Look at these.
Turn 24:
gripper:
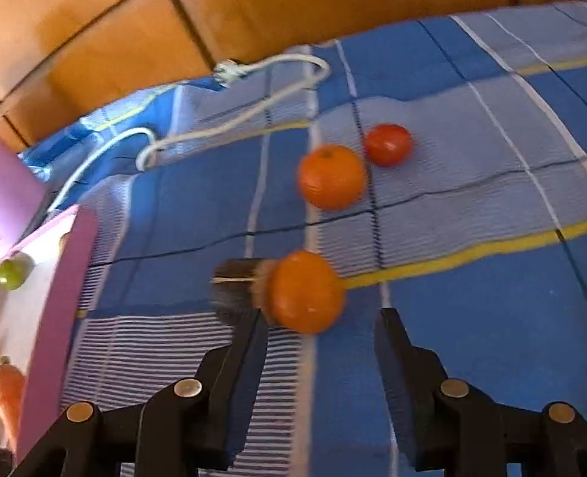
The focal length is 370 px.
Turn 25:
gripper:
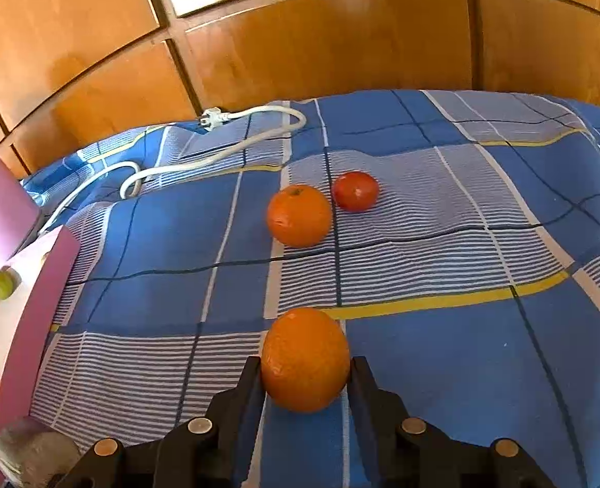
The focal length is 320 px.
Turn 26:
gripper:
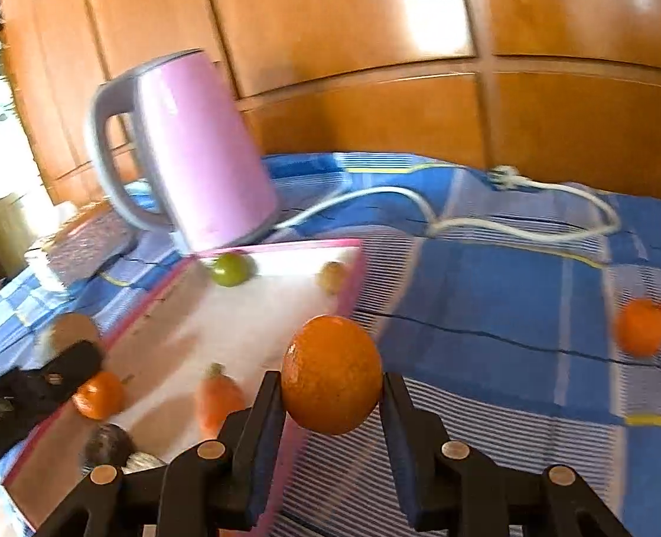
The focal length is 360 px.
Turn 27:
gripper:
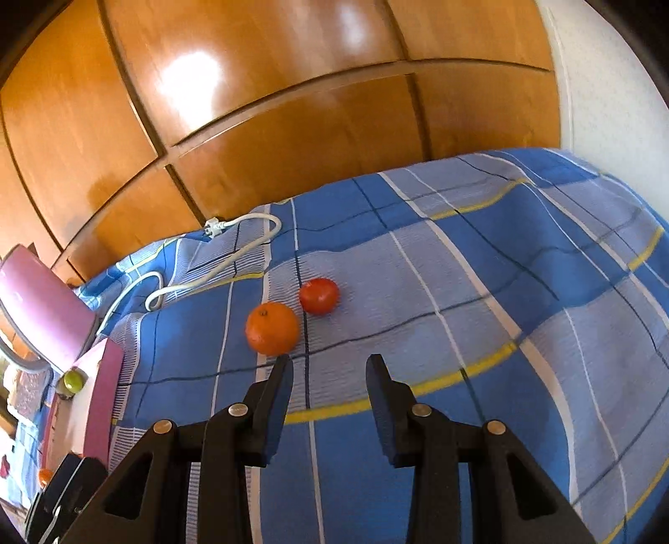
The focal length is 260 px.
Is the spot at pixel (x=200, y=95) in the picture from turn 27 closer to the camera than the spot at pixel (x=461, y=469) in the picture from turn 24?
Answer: no
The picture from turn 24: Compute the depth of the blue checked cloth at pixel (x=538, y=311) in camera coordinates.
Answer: 13 centimetres
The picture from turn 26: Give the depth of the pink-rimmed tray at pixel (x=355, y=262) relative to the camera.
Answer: 27 centimetres
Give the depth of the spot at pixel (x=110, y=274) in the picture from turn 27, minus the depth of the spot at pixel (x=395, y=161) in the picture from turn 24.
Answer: 17 centimetres
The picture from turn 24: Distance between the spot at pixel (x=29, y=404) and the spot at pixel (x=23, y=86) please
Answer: 50 centimetres
